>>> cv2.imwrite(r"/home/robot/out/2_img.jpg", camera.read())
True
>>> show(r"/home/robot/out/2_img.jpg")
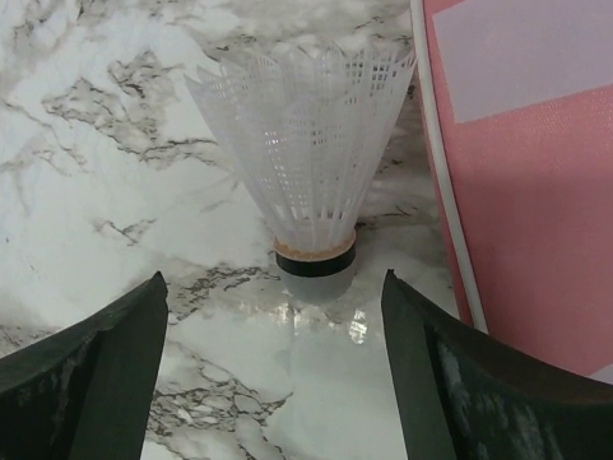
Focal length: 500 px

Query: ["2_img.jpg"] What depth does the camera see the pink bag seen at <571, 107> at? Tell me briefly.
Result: Close to 11.5 cm.
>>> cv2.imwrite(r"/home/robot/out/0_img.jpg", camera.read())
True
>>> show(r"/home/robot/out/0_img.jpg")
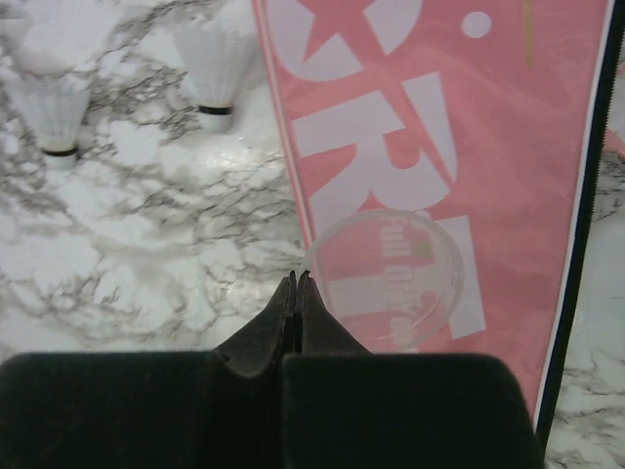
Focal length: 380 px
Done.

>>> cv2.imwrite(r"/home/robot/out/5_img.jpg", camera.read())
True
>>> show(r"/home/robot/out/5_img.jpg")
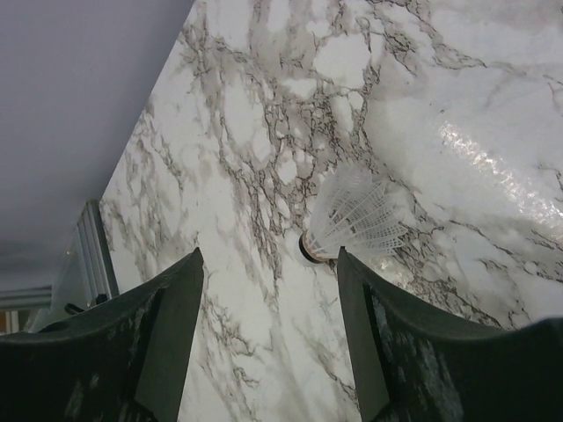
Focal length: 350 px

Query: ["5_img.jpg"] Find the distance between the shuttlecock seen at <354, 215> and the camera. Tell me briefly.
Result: Roughly 24.9 cm from the viewpoint.
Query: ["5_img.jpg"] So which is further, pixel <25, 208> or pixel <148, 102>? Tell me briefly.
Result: Looks like pixel <25, 208>.
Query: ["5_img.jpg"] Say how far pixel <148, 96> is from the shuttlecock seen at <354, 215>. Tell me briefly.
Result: 42.4 cm
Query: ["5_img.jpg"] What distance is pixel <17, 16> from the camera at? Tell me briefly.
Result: Pixel <17, 16> sits about 39.7 cm away.
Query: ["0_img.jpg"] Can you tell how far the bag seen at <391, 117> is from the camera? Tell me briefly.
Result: Maybe 24.2 cm.
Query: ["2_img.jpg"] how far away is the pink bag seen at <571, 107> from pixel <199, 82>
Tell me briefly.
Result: Estimated: 12.7 cm.
